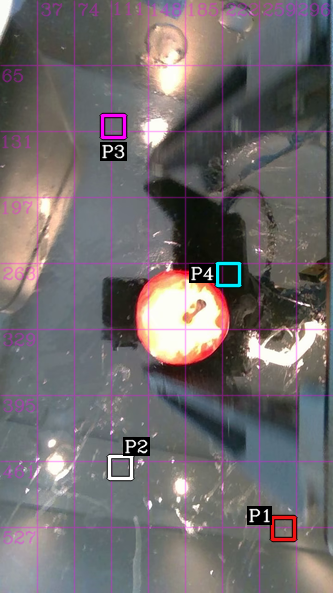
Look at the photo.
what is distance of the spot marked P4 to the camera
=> around 5.3 in
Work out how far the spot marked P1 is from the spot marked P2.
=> around 3.0 in
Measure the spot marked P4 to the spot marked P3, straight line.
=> around 3.2 in
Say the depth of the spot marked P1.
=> around 5.1 in
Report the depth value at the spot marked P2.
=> around 4.8 in
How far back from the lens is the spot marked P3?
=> around 5.2 in
